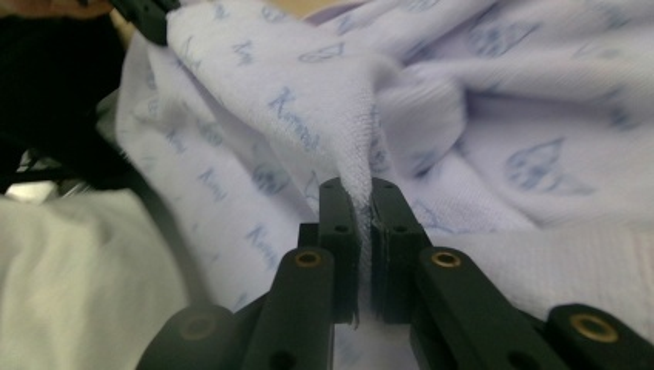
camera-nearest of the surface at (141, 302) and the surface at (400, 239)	The surface at (400, 239)
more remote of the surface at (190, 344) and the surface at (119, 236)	The surface at (119, 236)
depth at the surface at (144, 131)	9.7 inches
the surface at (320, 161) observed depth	5.1 inches
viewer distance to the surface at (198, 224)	7.7 inches
